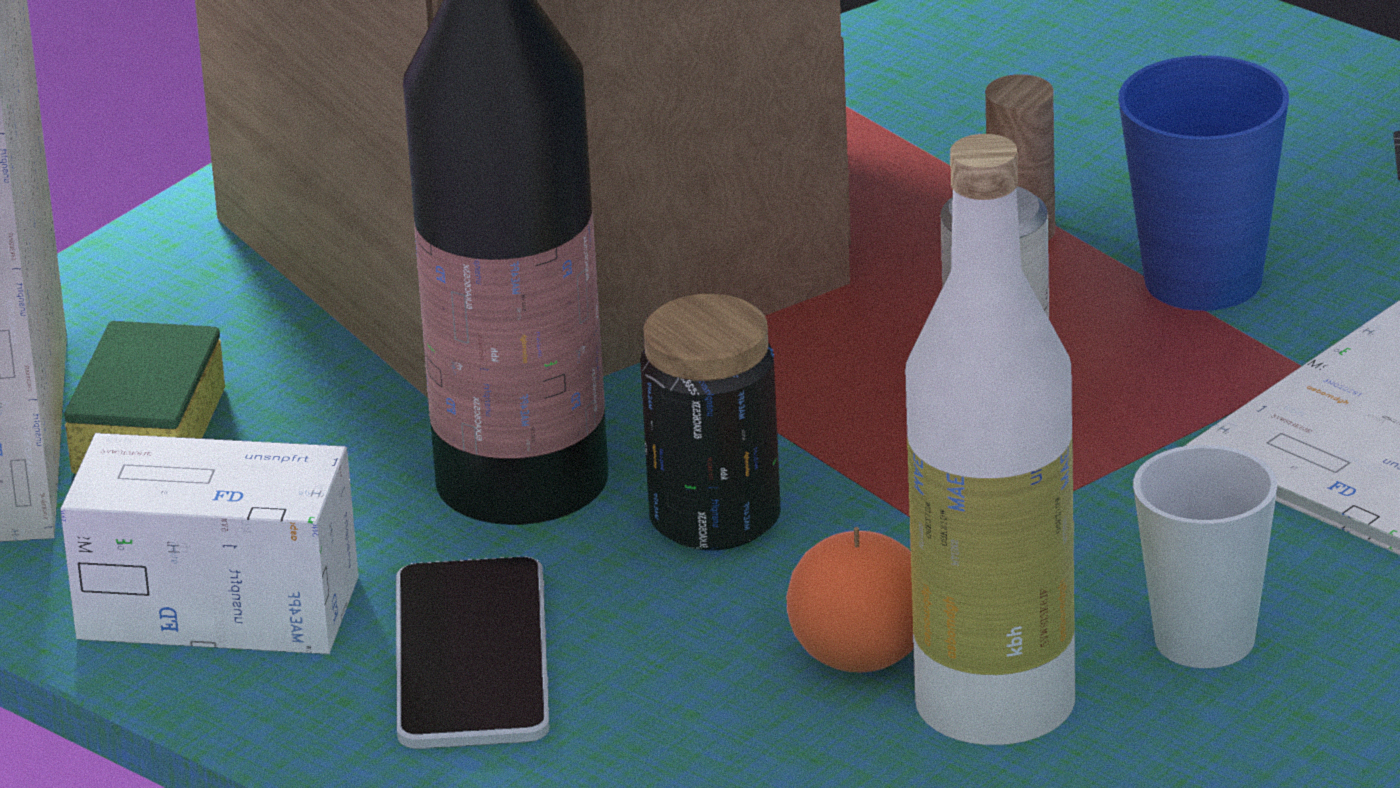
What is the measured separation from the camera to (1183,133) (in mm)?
3123

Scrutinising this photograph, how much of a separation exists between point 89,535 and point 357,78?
11.82 inches

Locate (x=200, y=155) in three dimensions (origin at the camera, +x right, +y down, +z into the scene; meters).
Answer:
(-0.431, -0.206, 5.113)

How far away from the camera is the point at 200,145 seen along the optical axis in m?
5.128

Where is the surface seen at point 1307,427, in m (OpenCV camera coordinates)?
(0.307, 0.017, 2.989)

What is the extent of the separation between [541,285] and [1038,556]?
1.014ft

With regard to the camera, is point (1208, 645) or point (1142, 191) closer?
point (1208, 645)

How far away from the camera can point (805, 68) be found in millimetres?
3060

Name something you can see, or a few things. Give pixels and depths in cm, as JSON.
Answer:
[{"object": "cup", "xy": [1203, 175], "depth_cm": 304.9}]

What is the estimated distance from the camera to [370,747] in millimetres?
2807

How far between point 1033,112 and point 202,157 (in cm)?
207.7

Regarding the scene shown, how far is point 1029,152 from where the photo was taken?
3136 millimetres

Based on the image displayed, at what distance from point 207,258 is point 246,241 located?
2.4 centimetres

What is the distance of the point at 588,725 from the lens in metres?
2.815

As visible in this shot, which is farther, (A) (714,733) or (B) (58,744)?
(B) (58,744)

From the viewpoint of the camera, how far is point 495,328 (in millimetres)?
2901

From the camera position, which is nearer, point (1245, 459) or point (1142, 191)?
point (1245, 459)

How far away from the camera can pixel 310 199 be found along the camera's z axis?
10.211 ft
